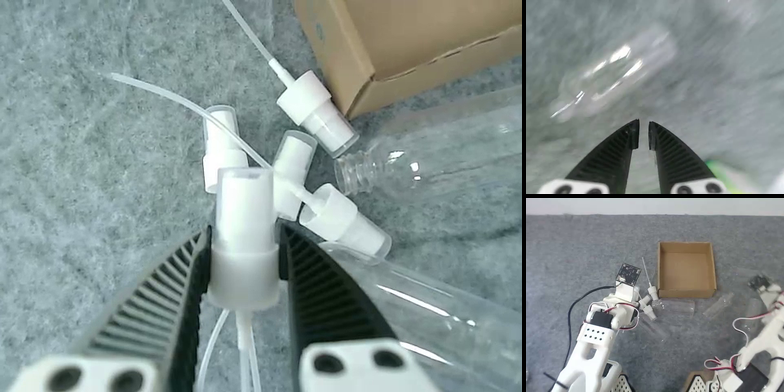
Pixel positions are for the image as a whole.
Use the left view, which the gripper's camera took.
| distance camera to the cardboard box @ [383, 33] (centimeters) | 18.3 |
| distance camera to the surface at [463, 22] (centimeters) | 18.1 |
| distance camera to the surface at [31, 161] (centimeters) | 19.0 |
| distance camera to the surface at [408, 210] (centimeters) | 17.4 |
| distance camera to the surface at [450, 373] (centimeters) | 16.6 |
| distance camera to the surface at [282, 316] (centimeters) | 17.4 |
